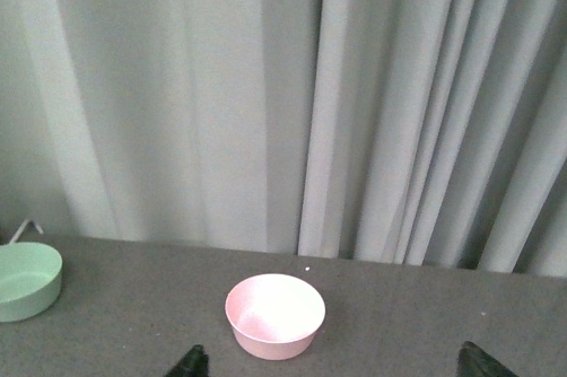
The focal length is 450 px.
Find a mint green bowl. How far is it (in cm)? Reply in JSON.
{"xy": [8, 283], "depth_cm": 59.7}
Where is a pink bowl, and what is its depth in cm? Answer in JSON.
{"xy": [275, 310], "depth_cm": 59.8}
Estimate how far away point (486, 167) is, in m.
0.630
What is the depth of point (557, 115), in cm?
57.4
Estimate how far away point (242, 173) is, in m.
0.639
